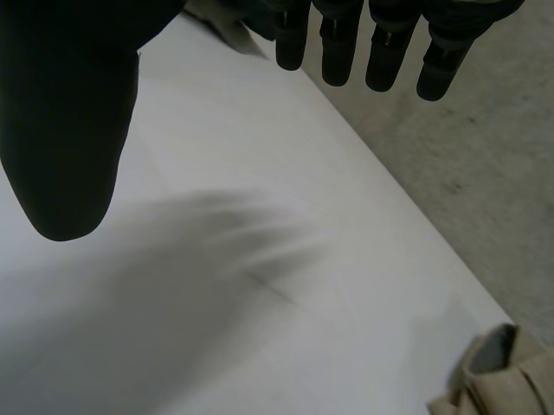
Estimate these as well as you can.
Q: Depth-wise, the spot at pixel (371, 319) or the spot at pixel (173, 79): which comes first?
A: the spot at pixel (371, 319)
Q: Which object lies further away from the lens, the spot at pixel (209, 264) or the spot at pixel (147, 316)?
A: the spot at pixel (209, 264)
Q: Distance of the spot at pixel (525, 49) from the lens in metres?
A: 0.543 metres
Q: The spot at pixel (309, 160) or the spot at pixel (492, 219): which one is nearer the camera?
A: the spot at pixel (309, 160)
Q: What's the spatial distance between the spot at pixel (492, 219) and the spot at pixel (371, 319) in metres?
A: 0.428 metres
Q: What's the spatial distance between the spot at pixel (173, 79) and the spot at pixel (147, 316) in metres?
A: 0.248 metres
